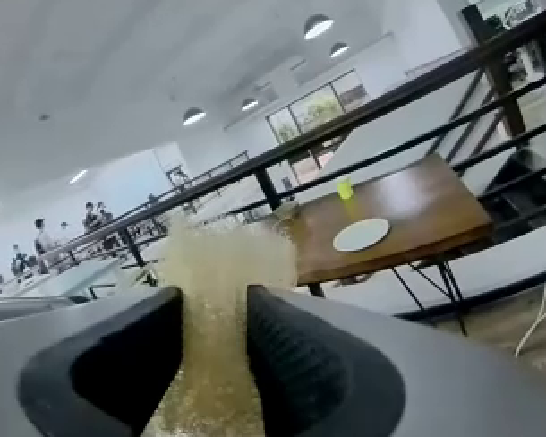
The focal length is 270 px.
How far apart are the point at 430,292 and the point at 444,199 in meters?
0.91

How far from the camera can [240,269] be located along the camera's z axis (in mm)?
120

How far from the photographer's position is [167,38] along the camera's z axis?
12.671 ft

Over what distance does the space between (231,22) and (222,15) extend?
1.087ft

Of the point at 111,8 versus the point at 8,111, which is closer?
the point at 111,8

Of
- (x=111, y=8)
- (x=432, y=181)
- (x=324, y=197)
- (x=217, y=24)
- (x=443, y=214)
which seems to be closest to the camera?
(x=443, y=214)

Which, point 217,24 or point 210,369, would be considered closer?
point 210,369

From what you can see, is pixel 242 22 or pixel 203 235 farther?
pixel 242 22

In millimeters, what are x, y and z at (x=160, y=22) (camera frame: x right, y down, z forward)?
(-1734, -3150, 3353)

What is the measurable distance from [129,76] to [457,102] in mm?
5261

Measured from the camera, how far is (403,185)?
983 mm

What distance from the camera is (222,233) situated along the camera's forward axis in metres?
0.12

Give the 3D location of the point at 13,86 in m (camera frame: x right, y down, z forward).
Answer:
(-3.931, -1.857, 2.595)

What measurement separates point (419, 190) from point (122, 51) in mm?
4864

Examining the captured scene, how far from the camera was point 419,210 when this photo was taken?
0.78 metres

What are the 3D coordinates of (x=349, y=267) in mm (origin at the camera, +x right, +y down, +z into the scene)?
(196, 127, 712)

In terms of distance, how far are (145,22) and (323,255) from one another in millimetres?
4445

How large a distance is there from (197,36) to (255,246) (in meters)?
5.58

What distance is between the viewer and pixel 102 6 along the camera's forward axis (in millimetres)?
2378

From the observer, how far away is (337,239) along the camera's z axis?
0.85m

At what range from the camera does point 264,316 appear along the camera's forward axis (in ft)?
0.33

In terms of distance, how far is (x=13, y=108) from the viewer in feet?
9.73

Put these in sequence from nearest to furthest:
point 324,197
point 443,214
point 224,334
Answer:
point 224,334, point 443,214, point 324,197
